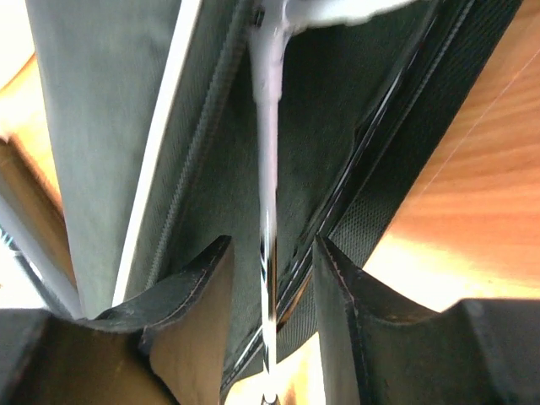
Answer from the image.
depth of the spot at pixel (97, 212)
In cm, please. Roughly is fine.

Roughly 12 cm

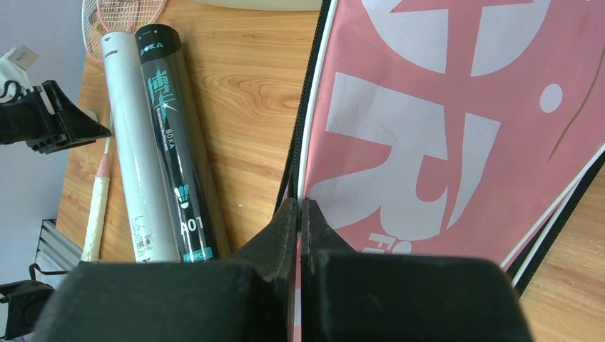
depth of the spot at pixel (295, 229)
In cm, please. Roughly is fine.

Roughly 10 cm

